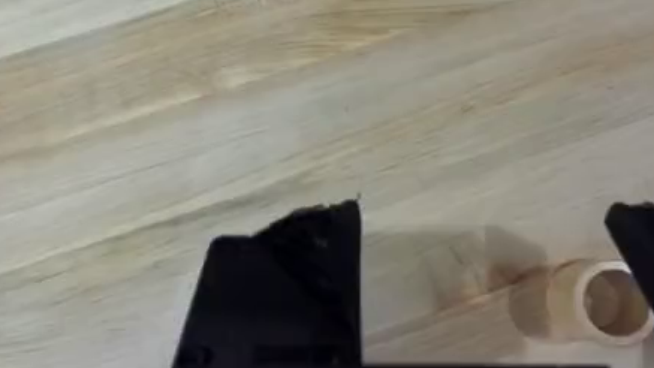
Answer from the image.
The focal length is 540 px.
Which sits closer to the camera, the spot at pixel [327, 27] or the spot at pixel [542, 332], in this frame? the spot at pixel [542, 332]
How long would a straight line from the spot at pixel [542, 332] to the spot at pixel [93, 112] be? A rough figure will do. 0.41 meters
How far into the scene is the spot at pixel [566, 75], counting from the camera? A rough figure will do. 0.45 meters
